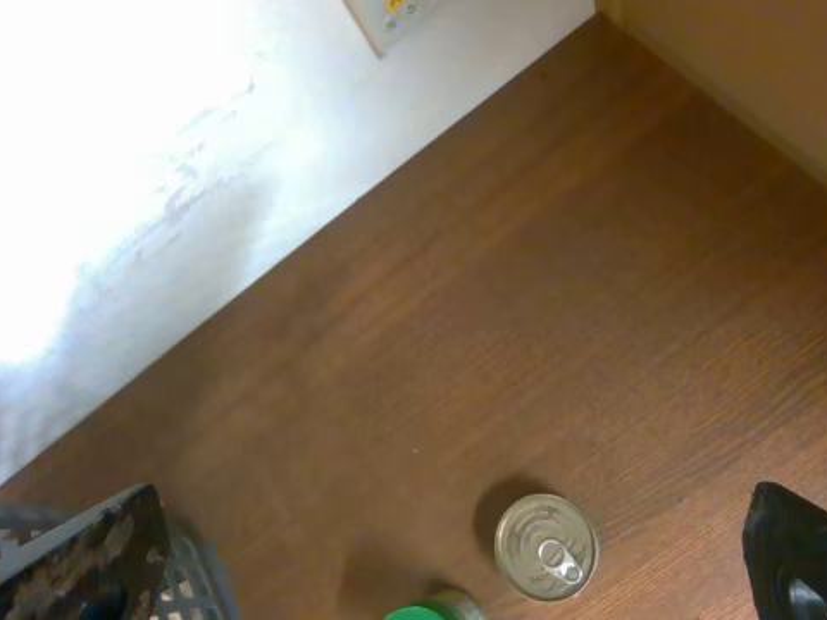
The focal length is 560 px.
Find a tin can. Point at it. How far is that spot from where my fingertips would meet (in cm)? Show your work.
Where the fingertips would meet: pixel (459, 513), depth ~ 9.5 cm
Tin can: pixel (547, 543), depth ~ 41.2 cm
Forward = object depth - fingertip depth = 41.2 - 9.5 = 31.7 cm
Right of the fingertips ~ 6.4 cm
Down from the fingertips ~ 13.9 cm
Total distance = sqrt(forward**2 + right**2 + down**2) = sqrt(31.7**2 + 6.4**2 + 13.9**2) = 35.2 cm
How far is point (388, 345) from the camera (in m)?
0.537
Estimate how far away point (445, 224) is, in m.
0.563
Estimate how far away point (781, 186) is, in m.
0.478
